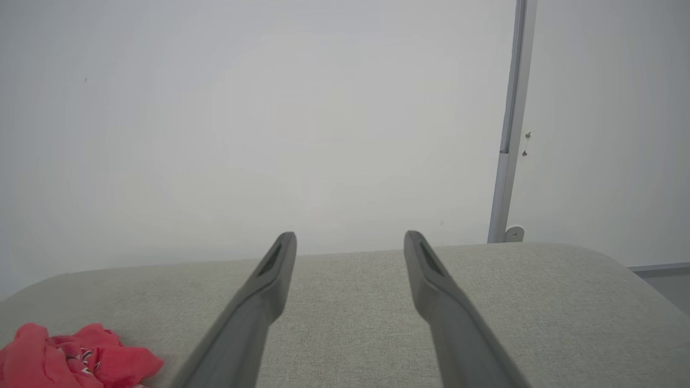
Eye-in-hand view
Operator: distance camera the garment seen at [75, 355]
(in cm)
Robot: 22.8 cm
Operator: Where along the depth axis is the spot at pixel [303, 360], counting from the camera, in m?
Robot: 0.276 m
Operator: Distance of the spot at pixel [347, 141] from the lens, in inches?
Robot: 20.8 in
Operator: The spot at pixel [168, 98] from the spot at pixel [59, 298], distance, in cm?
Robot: 39.4 cm
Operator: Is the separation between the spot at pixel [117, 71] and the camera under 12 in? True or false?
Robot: False
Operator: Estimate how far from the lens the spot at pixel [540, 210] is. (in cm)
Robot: 65.1 cm
